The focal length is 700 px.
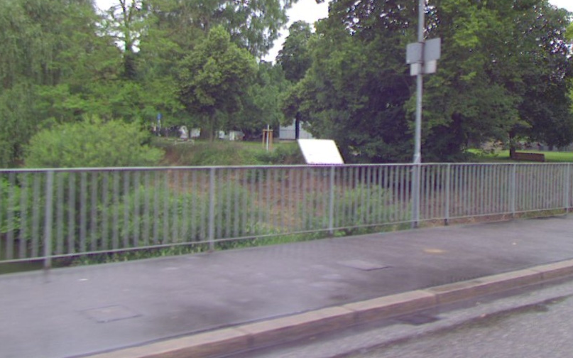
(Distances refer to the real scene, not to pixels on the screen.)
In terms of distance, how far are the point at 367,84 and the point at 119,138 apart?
1533cm

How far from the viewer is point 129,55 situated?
52.2 meters

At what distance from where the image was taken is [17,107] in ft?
161

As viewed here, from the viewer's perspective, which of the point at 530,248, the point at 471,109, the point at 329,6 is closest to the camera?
the point at 530,248

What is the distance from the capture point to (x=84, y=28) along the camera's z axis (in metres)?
50.7

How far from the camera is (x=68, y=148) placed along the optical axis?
1284 inches

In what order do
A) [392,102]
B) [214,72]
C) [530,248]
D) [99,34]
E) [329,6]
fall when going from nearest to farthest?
[530,248], [329,6], [392,102], [214,72], [99,34]

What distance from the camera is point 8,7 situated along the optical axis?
4943 cm

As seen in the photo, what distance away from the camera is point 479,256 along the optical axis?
28.1ft

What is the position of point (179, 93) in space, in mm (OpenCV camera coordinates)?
(-7824, -6002, 50879)

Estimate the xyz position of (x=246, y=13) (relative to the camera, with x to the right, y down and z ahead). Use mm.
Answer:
(-3793, -15109, 66103)

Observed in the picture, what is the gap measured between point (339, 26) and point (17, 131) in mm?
25445

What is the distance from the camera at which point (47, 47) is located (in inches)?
2013

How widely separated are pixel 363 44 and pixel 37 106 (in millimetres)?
23457

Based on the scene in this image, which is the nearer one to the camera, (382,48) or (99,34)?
(382,48)

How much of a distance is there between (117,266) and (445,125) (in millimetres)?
20195

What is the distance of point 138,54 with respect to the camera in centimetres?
5434

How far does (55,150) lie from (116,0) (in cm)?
2379

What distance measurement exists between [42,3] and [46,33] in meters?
2.86

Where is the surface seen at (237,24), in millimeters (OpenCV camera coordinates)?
(-4590, -13918, 65193)

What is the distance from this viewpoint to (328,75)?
4095 cm

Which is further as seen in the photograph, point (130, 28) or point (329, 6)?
point (130, 28)

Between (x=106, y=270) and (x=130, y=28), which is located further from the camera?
(x=130, y=28)
